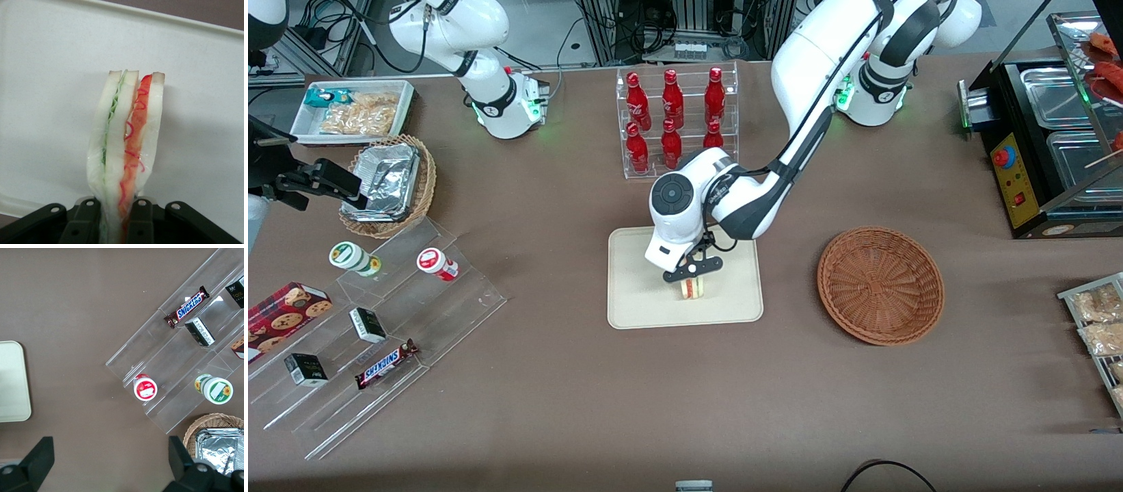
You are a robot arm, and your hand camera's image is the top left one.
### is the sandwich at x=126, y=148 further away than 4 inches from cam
Yep.

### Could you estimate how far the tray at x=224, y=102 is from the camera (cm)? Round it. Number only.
21

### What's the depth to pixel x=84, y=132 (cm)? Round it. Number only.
24

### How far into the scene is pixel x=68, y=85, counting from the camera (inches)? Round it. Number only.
9

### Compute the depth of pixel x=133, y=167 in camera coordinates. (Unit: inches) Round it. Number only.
5

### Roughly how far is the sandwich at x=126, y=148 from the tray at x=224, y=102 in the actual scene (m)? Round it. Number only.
0.15

